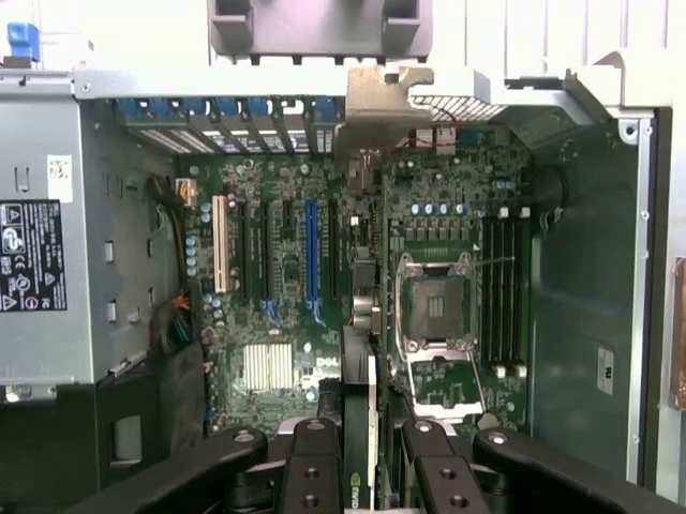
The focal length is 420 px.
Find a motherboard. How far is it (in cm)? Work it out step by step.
Pixel: (401, 245)
Opposite edges: (193, 309), (527, 274)
Apparent size = √((527 − 193)² + (309 − 274)²) = 336 px
Physical size ≈ 31.1 cm
Depth = focal length × physical size / apparent size = 420 × 31.1 / 336 = 38.9 cm
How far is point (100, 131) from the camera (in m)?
0.254
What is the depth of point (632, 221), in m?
0.253
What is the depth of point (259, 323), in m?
0.391
